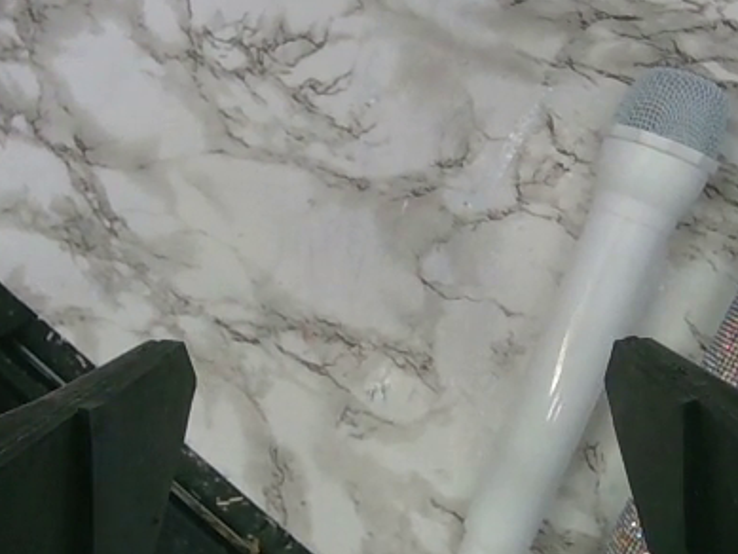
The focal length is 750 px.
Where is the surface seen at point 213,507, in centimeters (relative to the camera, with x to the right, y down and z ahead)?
(-8.4, 12.5, 41.3)

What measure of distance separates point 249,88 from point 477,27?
5.13 inches

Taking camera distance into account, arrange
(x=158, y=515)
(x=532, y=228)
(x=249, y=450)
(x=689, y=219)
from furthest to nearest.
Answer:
1. (x=249, y=450)
2. (x=532, y=228)
3. (x=689, y=219)
4. (x=158, y=515)

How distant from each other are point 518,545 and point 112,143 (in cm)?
31.8

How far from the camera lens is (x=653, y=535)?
12.0 cm

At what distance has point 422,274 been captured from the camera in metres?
0.36

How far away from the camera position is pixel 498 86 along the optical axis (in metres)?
0.35

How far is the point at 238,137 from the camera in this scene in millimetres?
413

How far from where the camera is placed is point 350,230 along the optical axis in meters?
0.38

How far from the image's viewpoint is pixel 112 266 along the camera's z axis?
0.44 m

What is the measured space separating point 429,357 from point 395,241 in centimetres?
6.0

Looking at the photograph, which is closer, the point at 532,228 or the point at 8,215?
the point at 532,228

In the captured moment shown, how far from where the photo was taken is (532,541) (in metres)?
0.32

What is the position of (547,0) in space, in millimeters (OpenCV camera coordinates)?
(85, -132, 346)

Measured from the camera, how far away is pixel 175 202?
16.84 inches

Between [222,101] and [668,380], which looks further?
[222,101]

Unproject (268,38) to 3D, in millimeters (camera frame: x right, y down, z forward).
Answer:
(-55, -130, 409)

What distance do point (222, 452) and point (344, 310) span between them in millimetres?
104

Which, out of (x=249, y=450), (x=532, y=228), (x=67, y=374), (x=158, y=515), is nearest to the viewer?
(x=158, y=515)

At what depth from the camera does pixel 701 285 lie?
1.026ft

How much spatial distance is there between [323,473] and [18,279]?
0.767 feet

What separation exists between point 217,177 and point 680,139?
247 millimetres

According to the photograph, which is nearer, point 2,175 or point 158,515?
point 158,515
